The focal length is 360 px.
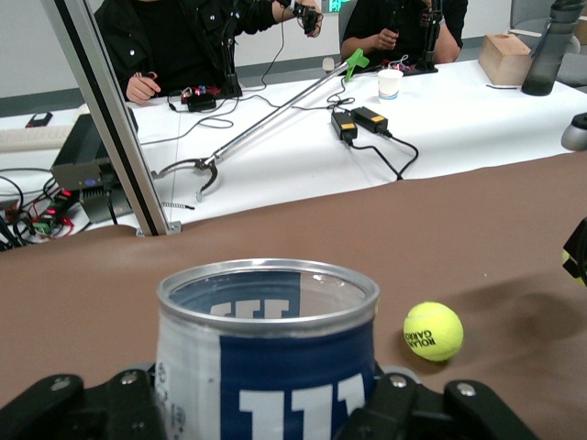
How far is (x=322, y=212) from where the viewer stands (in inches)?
26.28

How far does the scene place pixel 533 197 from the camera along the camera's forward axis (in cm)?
67.3

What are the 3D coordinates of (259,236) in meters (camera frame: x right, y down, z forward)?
(-0.065, 0.021, 0.626)

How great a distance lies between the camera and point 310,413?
0.088 metres

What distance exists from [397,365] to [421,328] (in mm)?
61

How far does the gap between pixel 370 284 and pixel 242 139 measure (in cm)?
82.0

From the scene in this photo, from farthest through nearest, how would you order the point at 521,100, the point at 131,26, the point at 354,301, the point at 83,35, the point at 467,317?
the point at 131,26 > the point at 521,100 > the point at 467,317 > the point at 83,35 > the point at 354,301

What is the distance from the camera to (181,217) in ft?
2.229

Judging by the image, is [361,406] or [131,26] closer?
[361,406]

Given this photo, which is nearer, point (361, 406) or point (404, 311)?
point (361, 406)

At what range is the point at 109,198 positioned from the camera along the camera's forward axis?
25.69 inches

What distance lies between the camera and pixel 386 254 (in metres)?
0.582

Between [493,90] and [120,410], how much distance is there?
4.223ft

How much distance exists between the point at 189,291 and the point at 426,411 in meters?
0.091

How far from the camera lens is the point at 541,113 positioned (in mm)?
961

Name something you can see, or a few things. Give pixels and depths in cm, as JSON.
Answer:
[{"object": "can", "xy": [266, 357], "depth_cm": 8.6}, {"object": "loose ball", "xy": [433, 330], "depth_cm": 40.7}]

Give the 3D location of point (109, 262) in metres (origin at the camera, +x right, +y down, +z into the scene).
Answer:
(-0.310, 0.065, 0.588)

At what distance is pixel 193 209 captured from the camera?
70.5 centimetres
